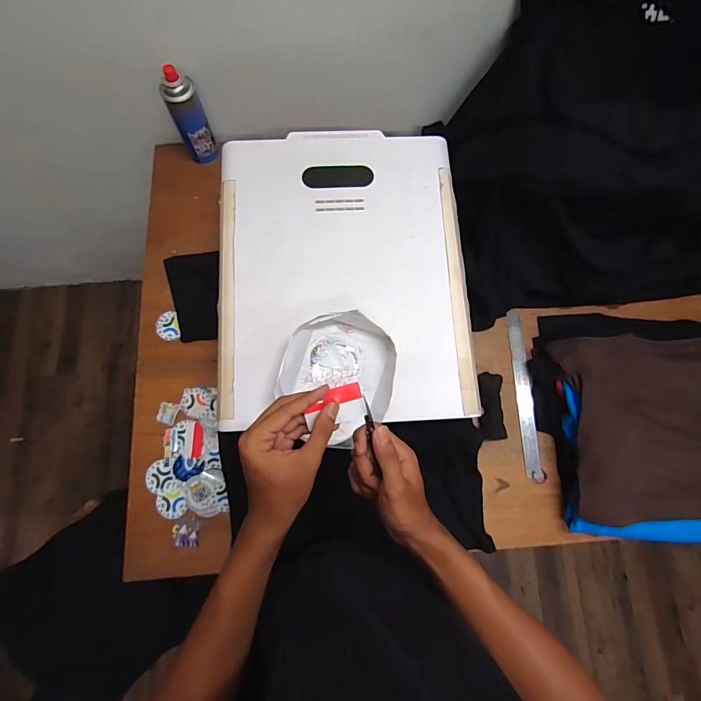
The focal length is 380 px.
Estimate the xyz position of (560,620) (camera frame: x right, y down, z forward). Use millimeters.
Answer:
(757, 972, 1356)

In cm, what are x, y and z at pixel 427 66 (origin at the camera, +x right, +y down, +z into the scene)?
(15.5, -57.0, 75.5)

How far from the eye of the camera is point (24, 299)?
158.7 cm

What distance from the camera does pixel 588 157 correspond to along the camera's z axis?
0.57 meters

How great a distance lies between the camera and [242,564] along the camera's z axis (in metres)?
0.35

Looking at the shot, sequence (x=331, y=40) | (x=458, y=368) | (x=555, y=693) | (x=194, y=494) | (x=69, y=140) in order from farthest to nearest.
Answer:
(x=69, y=140) > (x=331, y=40) > (x=194, y=494) > (x=458, y=368) > (x=555, y=693)

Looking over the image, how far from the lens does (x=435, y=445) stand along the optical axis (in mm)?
695

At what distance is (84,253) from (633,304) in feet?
6.99

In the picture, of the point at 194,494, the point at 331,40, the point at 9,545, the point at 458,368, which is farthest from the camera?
the point at 9,545

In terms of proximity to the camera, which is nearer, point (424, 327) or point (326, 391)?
point (326, 391)

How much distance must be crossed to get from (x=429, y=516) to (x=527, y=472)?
1.354 feet

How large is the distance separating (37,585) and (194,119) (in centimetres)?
138.6

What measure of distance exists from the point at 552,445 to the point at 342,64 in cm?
86.5

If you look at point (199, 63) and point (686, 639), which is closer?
point (199, 63)

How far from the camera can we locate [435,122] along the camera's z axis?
2.744 feet

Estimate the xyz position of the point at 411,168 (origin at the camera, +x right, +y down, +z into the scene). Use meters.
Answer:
(0.106, -0.317, 0.658)

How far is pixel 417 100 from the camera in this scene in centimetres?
80.7

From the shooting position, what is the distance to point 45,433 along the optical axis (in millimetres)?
1413

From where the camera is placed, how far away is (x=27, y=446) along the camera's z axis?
55.47 inches

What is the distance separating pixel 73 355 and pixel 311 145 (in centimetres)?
145.0

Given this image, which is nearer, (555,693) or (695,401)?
(555,693)

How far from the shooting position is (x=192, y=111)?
75.6 centimetres

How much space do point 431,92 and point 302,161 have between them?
0.35 m
